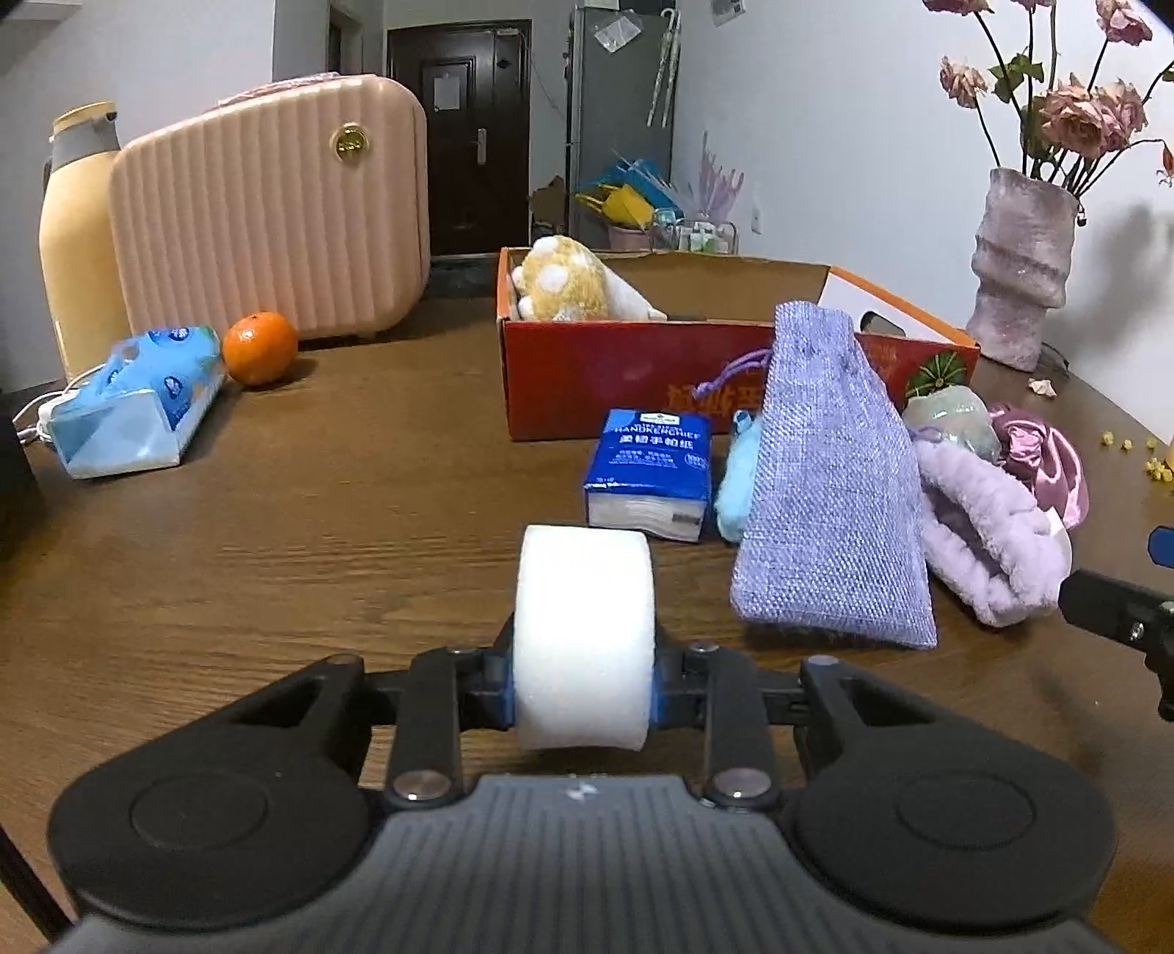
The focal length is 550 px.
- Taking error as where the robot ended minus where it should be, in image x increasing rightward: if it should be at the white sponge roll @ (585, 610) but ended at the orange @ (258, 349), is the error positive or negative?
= negative
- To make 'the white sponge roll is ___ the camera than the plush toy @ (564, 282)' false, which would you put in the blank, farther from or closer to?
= farther from
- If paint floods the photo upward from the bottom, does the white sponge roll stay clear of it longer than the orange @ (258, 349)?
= no
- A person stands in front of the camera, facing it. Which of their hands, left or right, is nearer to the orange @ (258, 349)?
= right
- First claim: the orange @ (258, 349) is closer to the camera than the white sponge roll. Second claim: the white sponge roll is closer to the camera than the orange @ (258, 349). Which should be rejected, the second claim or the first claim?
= the first claim
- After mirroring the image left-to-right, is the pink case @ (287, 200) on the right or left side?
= right
